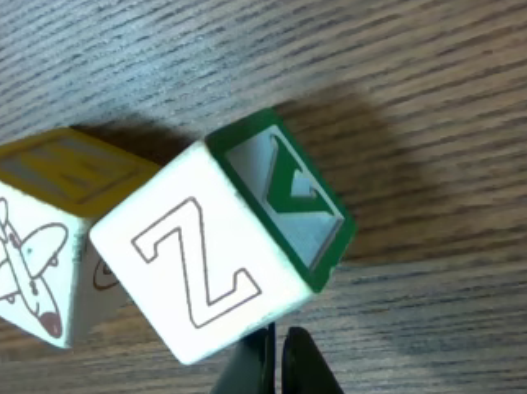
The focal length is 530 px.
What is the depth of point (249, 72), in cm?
10.5
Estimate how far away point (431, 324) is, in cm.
10.7
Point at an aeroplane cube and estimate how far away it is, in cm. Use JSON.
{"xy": [41, 183], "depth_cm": 9.8}
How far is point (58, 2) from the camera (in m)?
0.116
